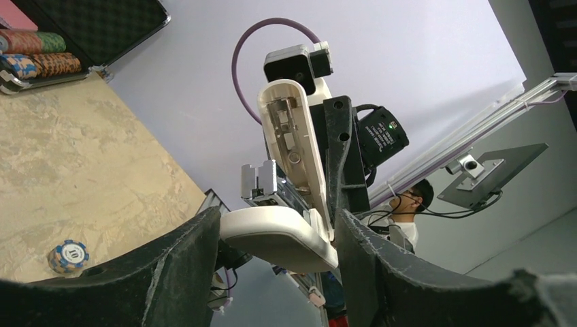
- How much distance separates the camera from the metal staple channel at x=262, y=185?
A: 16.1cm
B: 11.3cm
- B: 11.3cm
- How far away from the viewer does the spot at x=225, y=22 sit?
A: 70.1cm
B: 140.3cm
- A: 70.1cm
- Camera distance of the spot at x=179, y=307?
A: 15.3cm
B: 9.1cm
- B: 9.1cm
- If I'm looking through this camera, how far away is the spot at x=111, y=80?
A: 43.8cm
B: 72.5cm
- B: 72.5cm
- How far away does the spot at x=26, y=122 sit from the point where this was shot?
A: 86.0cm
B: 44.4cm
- B: 44.4cm
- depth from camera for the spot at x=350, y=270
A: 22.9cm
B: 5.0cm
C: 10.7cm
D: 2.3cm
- C: 10.7cm
